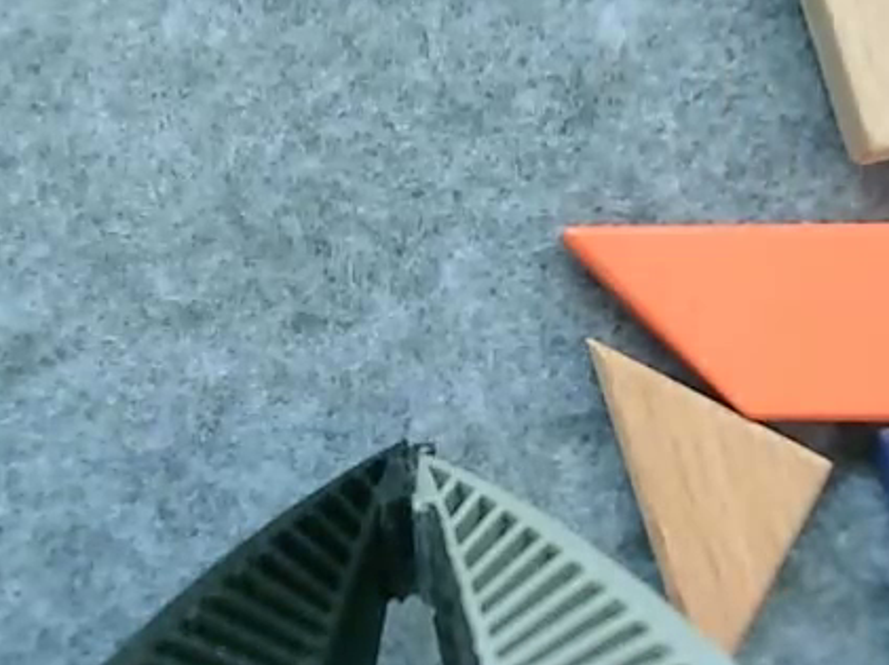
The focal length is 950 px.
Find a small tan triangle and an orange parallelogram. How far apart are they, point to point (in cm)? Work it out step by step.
Small tan triangle: at (727, 490), depth ~ 12.0 cm
Orange parallelogram: at (807, 321), depth ~ 12.0 cm
Difference in the image plane ~ 2.4 cm
Depth difference = 12.0 - 12.0 = 0.0 cm
Distance = sqrt(difference in the image plane**2 + depth difference**2) = sqrt(2.4**2 + 0.0**2) = 2.4 cm
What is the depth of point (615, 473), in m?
0.131
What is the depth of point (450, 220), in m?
0.136
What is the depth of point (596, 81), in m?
0.135
